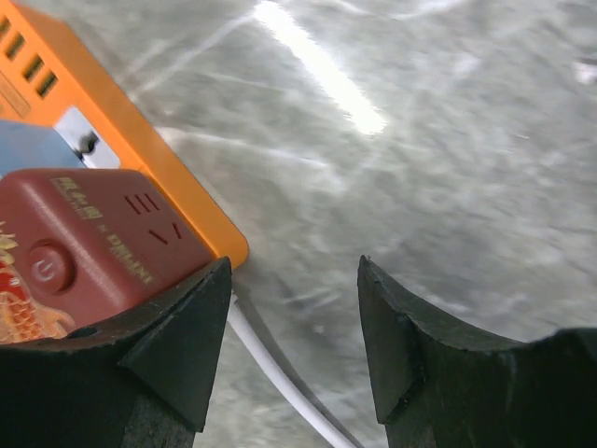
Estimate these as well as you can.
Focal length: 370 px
> Switching sharp focus from the red adapter at column 85, row 253 to the strip at column 139, row 160, should the focus distance move farther or nearer?
Farther
> In a nearest-first ordering of the red adapter at column 85, row 253 and the strip at column 139, row 160 by distance from the camera, would placing the strip at column 139, row 160 first be correct or wrong?
Wrong
> Going by the picture, should the red adapter at column 85, row 253 be shifted left or right to make it more off-centre?
Left
